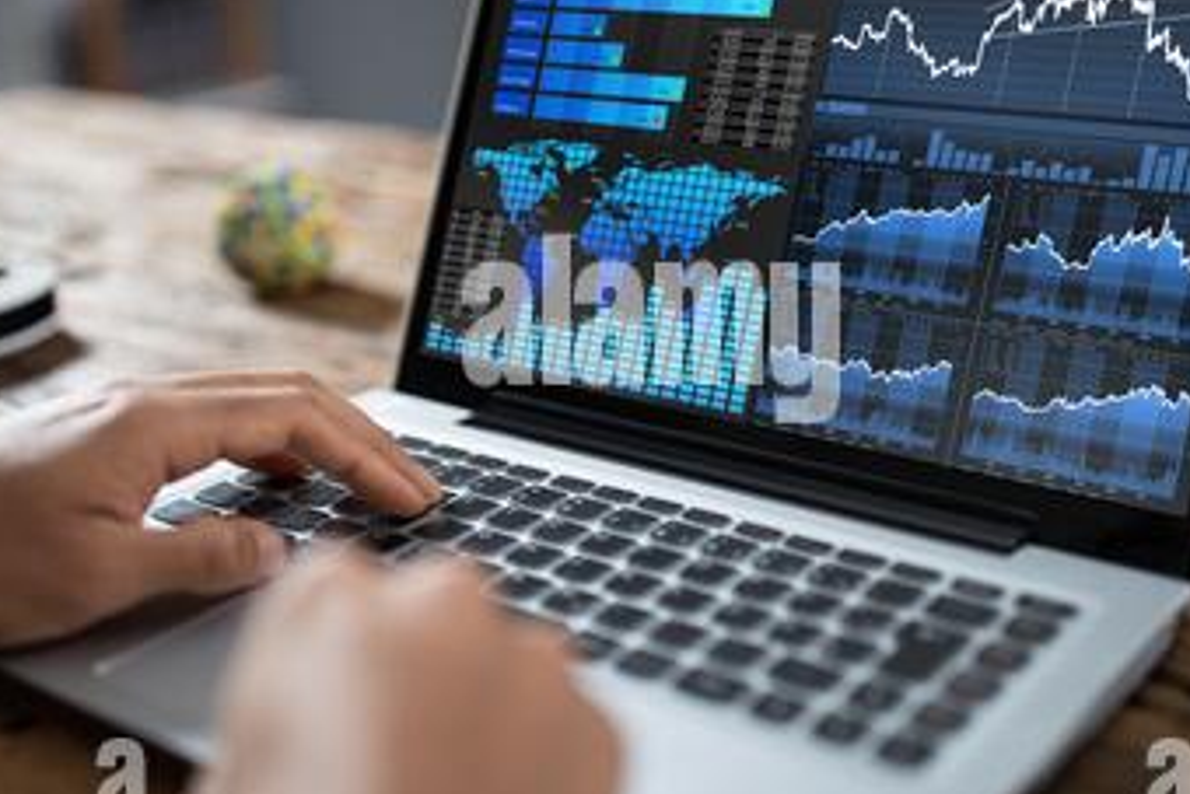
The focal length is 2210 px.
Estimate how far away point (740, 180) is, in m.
0.873
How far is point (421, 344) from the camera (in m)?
0.939
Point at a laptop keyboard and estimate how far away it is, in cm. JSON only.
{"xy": [698, 599], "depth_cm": 74.7}
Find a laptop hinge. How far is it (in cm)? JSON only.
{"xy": [761, 473], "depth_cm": 83.9}
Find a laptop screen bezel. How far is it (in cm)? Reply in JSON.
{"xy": [831, 459], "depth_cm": 83.2}
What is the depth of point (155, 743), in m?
0.712
